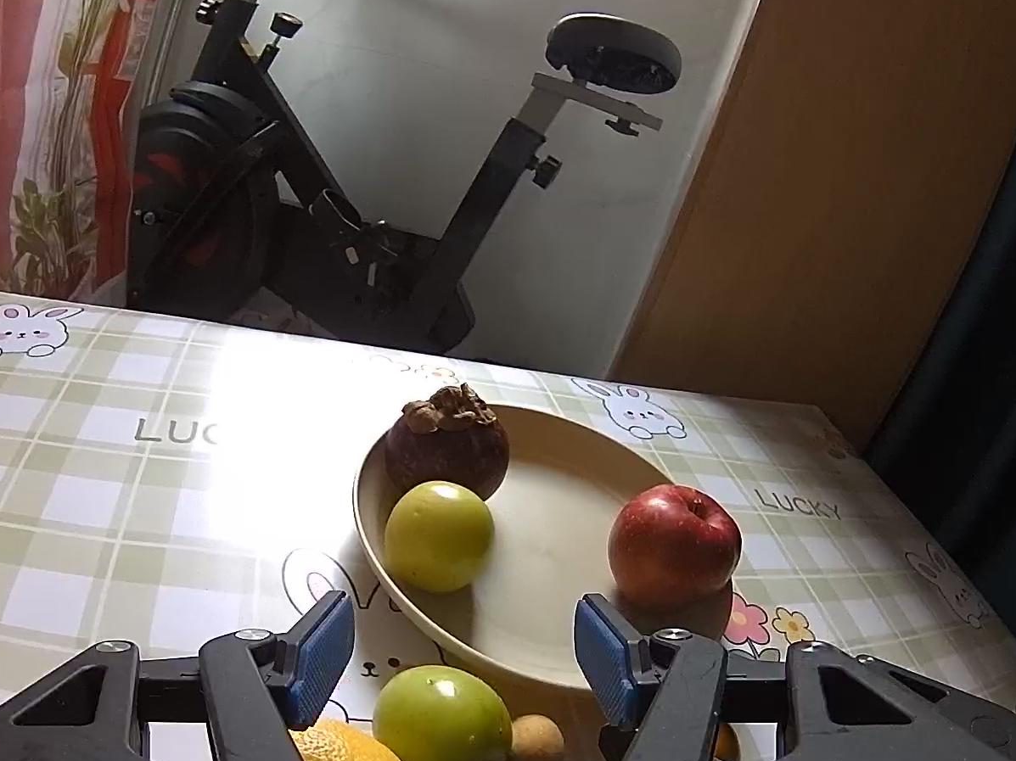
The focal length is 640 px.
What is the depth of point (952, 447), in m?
0.526
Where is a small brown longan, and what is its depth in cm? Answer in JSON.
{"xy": [537, 741], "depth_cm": 21.0}
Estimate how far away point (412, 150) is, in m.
1.206
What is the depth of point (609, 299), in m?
1.302
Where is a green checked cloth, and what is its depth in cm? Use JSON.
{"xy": [52, 478], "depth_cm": 26.6}
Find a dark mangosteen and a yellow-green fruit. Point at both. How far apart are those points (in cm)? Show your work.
Dark mangosteen: pixel (446, 444), depth ≈ 29.1 cm
Yellow-green fruit: pixel (440, 537), depth ≈ 25.7 cm
Offset in the image plane ≈ 3.9 cm
Depth offset = 29.1 - 25.7 = 3.4 cm
Straight-line distance = sqrt(offset in the image plane^2 + depth offset^2) = sqrt(3.9^2 + 3.4^2) = 5.2 cm
